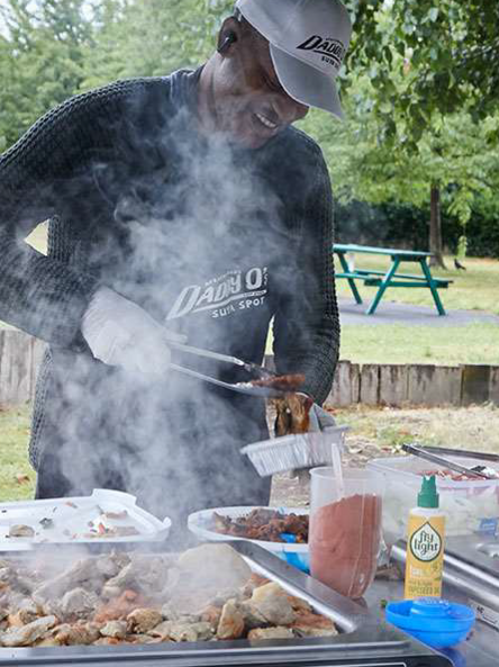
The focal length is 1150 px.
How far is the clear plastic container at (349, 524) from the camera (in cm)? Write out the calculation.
Endpoints: (352, 468), (346, 597)
Real size ≈ 20.5 cm
Apparent size = √((352 - 346)² + (597 - 468)²) = 129 px
Depth = focal length · real size / apparent size = 1150 · 20.5 / 129 = 182.8 cm
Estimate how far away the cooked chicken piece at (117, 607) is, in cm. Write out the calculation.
Endpoints: (93, 616), (140, 598)
Real size ≈ 7.2 cm
Apparent size = √((140 - 93)² + (616 - 598)²) = 50 px
Depth = focal length · real size / apparent size = 1150 · 7.2 / 50 = 165.6 cm
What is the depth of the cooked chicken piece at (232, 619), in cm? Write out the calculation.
Endpoints: (230, 599), (230, 640)
Real size ≈ 5.4 cm
Apparent size = 640 - 599 = 41 px
Depth = focal length · real size / apparent size = 1150 · 5.4 / 41 = 151.5 cm
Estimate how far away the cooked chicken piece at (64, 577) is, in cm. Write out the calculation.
Endpoints: (35, 599), (95, 561)
Real size ≈ 10.9 cm
Apparent size = √((95 - 35)² + (599 - 561)²) = 71 px
Depth = focal length · real size / apparent size = 1150 · 10.9 / 71 = 176.5 cm
